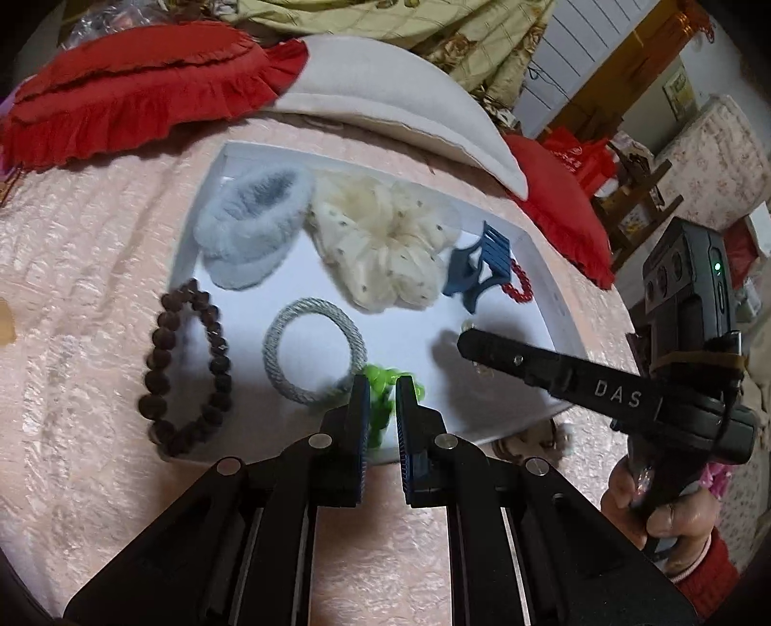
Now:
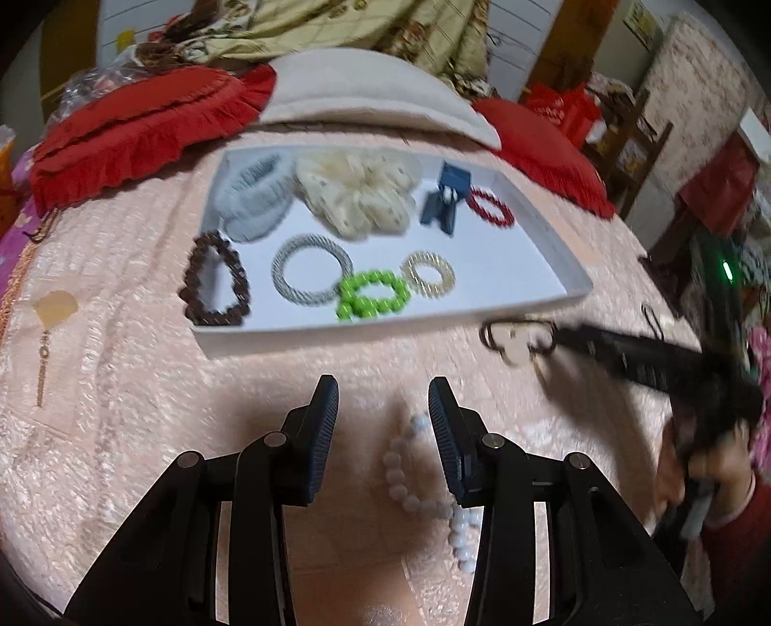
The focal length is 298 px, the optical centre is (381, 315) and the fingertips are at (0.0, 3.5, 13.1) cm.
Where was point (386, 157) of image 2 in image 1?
[422, 202]
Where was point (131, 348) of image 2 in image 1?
[78, 432]
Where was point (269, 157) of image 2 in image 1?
[280, 172]
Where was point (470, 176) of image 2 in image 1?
[508, 244]
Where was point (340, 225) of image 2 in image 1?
[357, 290]
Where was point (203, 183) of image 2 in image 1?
[188, 180]
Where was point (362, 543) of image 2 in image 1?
out of view
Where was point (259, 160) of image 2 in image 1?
[268, 173]
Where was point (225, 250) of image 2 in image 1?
[203, 308]
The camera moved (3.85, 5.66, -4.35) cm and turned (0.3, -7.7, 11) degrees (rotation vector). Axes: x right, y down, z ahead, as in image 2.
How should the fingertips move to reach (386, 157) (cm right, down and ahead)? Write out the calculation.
Same point in image 1: (422, 202)
Lens distortion: large, but it mostly cancels out here
Corrected for the turn = (422, 202) rotated by (-0.3, 7.7, -11) degrees = (440, 191)
Shift in x = 440 − 386 = 54 px
Pixels from centre = 440 − 381 = 59 px
Depth = (focal length × move right − pixels from centre × move ahead) ÷ shift = (298 × 3.85 − 59 × (-4.35)) ÷ 54 = (1147.3 − (-256.65)) ÷ 54 = 1403.95 ÷ 54 = 26.0 cm
Right of the camera ≈ 0.5 cm
Down from the camera ≈ -15.3 cm
Offset = (right, down, depth) − fingertips = (0.5, -15.3, 26.0) − (0.0, 3.5, 13.1) = (0.5, -18.8, 12.9) cm
Between the fingers? no
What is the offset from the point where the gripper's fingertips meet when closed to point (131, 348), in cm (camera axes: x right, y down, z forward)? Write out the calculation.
Same point in image 1: (78, 432)
Lens distortion: too large to triangulate
Depth by eye ≈ 13.6 cm
Right of the camera ≈ -15.7 cm
Down from the camera ≈ 2.1 cm
Offset = (right, down, depth) − fingertips = (-15.7, 2.1, 13.6) − (0.0, 3.5, 13.1) = (-15.7, -1.4, 0.5) cm
Between the fingers? no
